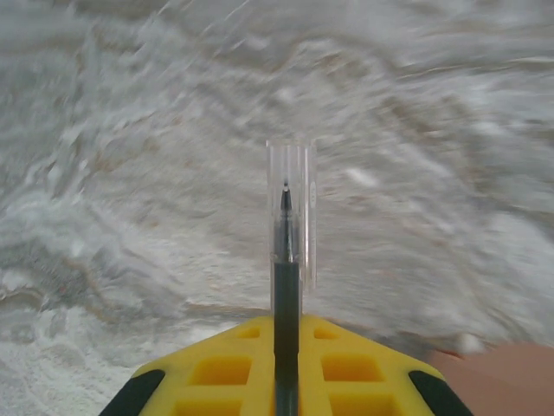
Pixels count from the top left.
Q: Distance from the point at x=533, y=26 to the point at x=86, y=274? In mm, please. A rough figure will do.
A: 547
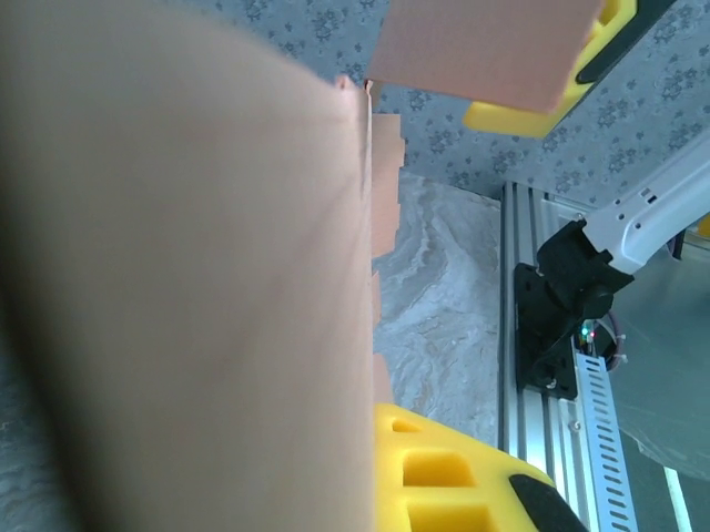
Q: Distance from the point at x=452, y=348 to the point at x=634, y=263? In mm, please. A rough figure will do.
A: 209
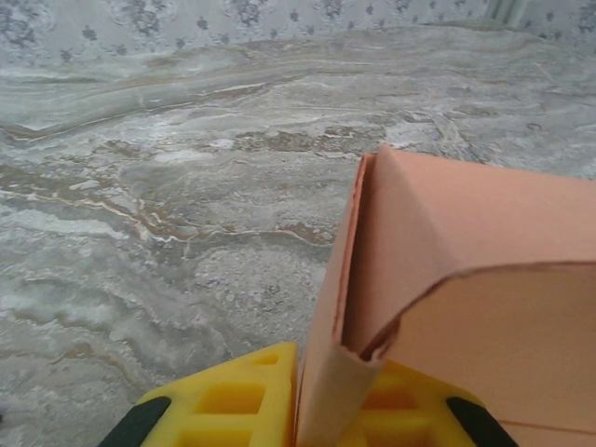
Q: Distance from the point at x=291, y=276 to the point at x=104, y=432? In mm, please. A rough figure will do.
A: 99
